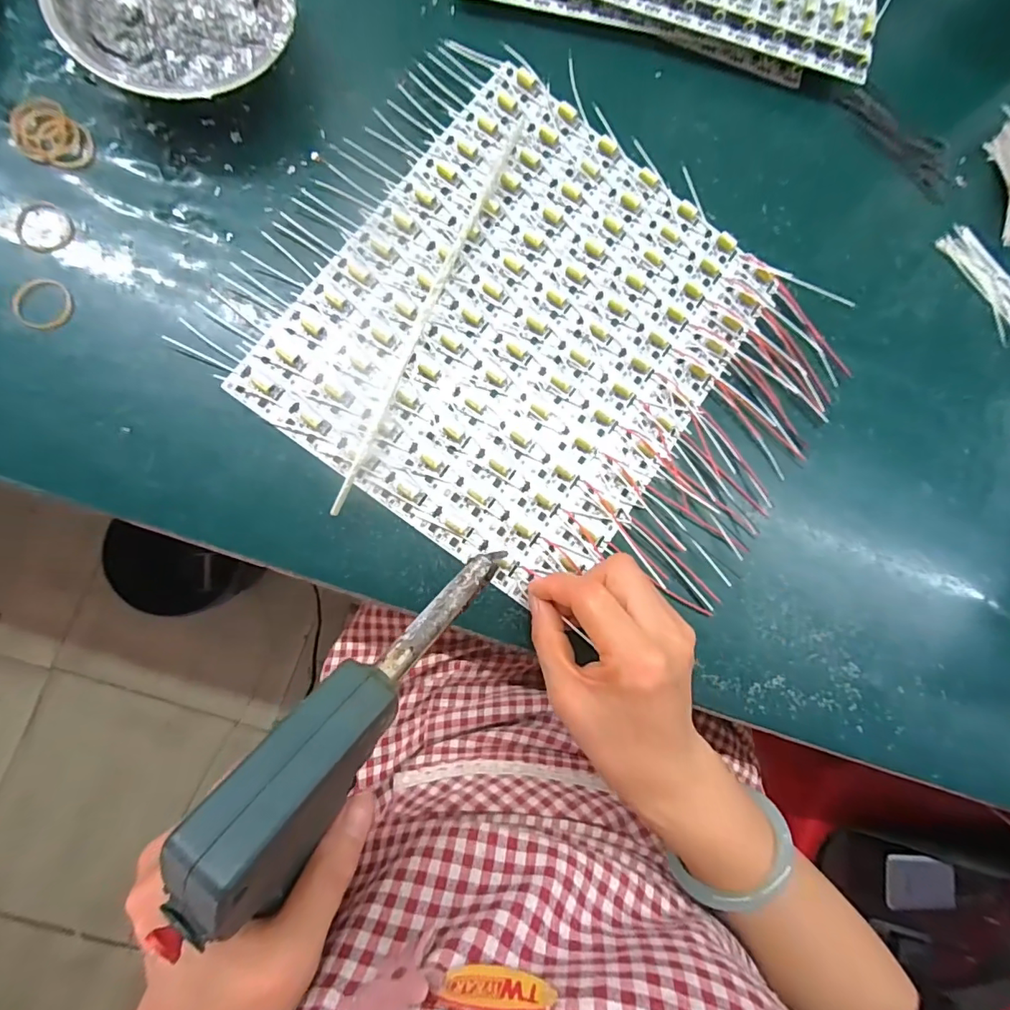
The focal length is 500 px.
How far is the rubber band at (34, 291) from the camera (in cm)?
28.3
